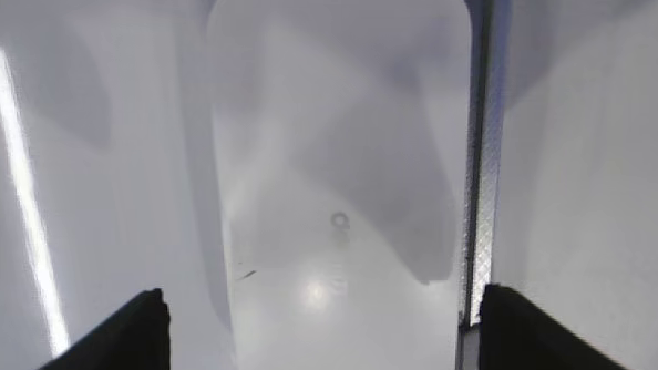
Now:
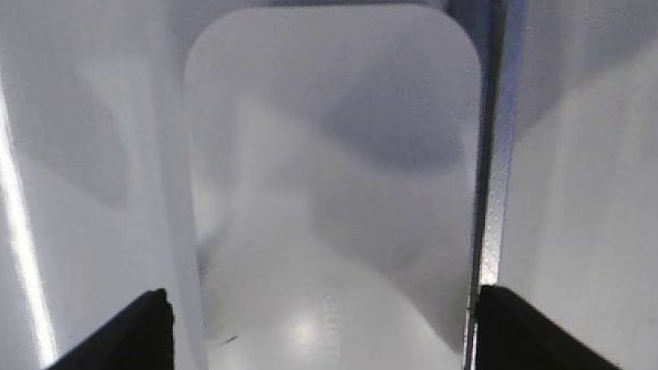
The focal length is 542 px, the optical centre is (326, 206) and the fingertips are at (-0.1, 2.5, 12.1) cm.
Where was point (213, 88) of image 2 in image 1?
[233, 41]
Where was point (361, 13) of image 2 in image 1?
out of view
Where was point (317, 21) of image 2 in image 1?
out of view
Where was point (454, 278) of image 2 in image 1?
[448, 235]
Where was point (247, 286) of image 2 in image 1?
[263, 223]
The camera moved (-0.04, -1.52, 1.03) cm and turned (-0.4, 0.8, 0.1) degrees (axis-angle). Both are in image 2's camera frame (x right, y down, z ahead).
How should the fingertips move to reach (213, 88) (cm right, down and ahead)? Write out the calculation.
Match in image 1: (233, 41)
Lens distortion: small
Corrected for the turn = (233, 41) rotated by (0.4, -0.8, -0.1) degrees = (225, 37)
Parallax in y = 37 − 88 = -51 px
Pixels from centre = 37 − 206 = -169 px
Depth = (focal length × move down − pixels from centre × move ahead) ÷ parallax = (542 × (-1.52) − (-169) × 1.03) ÷ (-51) = (-823.84 − (-174.07)) ÷ (-51) = -649.77 ÷ (-51) = 12.7 cm
Right of the camera = (x − centre x) × depth ÷ focal length = (213 − 326) × 12.7 ÷ 542 = -2.6 cm
Down from the camera = (y − centre y) × depth ÷ focal length = (88 − 206) × 12.7 ÷ 542 = -2.8 cm
Offset = (right, down, depth) − fingertips = (-2.6, -2.8, 12.7) − (-0.1, 2.5, 12.1) = (-2.5, -5.3, 0.6) cm
Is that point where the fingertips would close? no
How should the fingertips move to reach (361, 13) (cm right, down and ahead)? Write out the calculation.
Match in image 1: out of view, so can't triangulate
Estimated depth ≈ 11.5 cm
Right of the camera = (x − centre x) × depth ÷ focal length = (361 − 326) × 11.5 ÷ 542 = 0.7 cm
Down from the camera = (y − centre y) × depth ÷ focal length = (13 − 206) × 11.5 ÷ 542 = -4.1 cm
Offset = (right, down, depth) − fingertips = (0.7, -4.1, 11.5) − (-0.1, 2.5, 12.1) = (0.8, -6.6, -0.6) cm
Is that point where the fingertips would close? no
